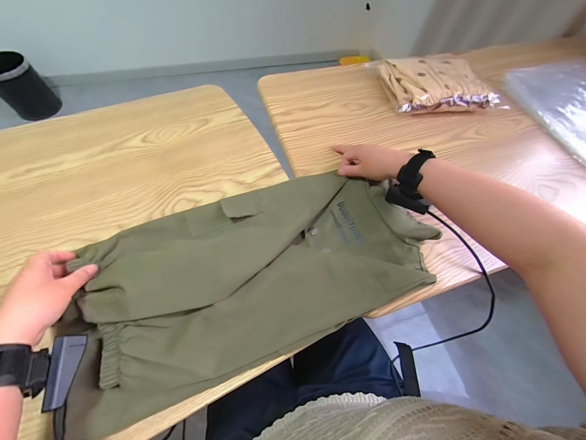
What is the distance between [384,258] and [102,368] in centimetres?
39.4

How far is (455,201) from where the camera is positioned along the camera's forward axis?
337mm

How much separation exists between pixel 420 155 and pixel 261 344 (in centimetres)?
34.6

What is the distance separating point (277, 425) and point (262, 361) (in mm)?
178

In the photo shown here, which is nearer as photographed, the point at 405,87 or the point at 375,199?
the point at 375,199

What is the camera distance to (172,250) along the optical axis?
0.354m

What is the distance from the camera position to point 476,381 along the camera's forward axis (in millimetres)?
1040

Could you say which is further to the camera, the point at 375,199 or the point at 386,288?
the point at 375,199

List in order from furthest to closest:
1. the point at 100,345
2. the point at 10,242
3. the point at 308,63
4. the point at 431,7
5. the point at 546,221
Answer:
the point at 308,63, the point at 431,7, the point at 10,242, the point at 100,345, the point at 546,221

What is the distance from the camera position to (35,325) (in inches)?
10.12

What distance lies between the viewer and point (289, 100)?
22.81 inches

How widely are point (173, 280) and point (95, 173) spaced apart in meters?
0.283

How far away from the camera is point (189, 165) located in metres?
0.470

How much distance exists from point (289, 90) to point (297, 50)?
1.943m

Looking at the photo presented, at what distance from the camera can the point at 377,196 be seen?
1.425ft

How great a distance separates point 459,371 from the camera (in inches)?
42.60

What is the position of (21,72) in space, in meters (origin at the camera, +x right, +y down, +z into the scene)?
(-1.487, -0.805, 1.357)

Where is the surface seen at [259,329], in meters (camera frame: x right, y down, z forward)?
(-0.044, 0.144, 0.327)

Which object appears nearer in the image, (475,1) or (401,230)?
(401,230)

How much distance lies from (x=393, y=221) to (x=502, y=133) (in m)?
0.406

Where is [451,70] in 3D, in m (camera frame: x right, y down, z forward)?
(0.397, -0.377, 0.625)

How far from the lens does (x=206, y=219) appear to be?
389 millimetres

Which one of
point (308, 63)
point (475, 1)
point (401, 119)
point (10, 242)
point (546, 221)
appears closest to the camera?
point (546, 221)
